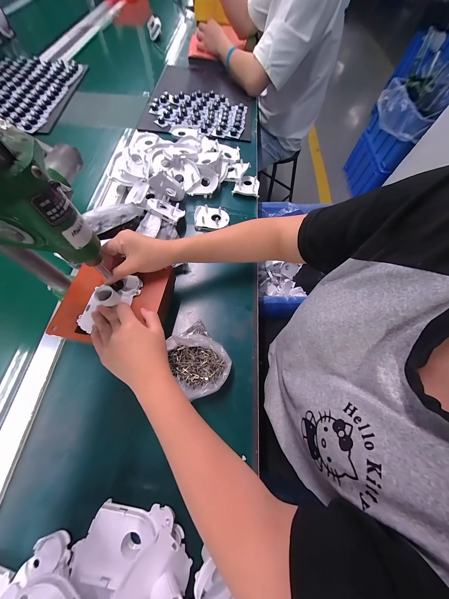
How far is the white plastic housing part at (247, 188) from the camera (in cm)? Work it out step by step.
Edge pixels: (235, 183), (259, 188)
Physical size ≈ 6.7 cm
Size in pixels = √((259 − 235)² + (188 − 183)²) = 25 px
Focal length ≈ 200 px
Depth = focal length × physical size ÷ size in pixels = 200 × 6.7 ÷ 25 = 53.6 cm
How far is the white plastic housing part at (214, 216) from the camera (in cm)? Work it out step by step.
Edge pixels: (194, 217), (229, 217)
Physical size ≈ 8.7 cm
Size in pixels = 229 − 194 = 35 px
Depth = focal length × physical size ÷ size in pixels = 200 × 8.7 ÷ 35 = 49.7 cm
